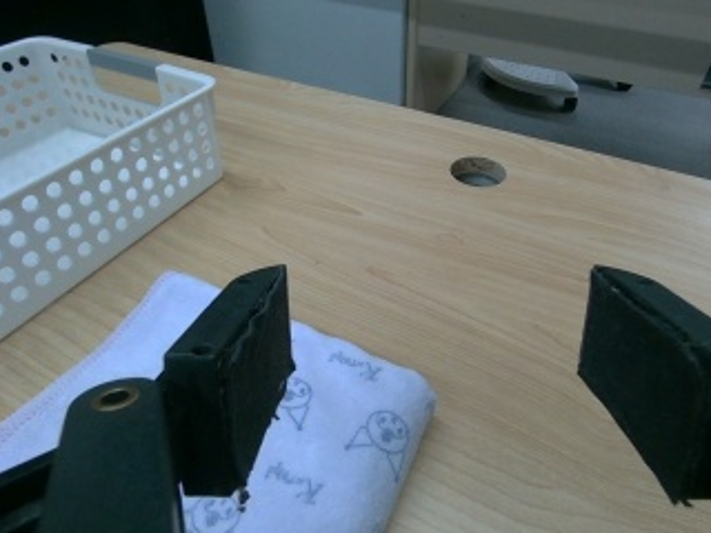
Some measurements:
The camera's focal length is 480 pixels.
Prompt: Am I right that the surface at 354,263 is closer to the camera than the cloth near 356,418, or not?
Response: Nope

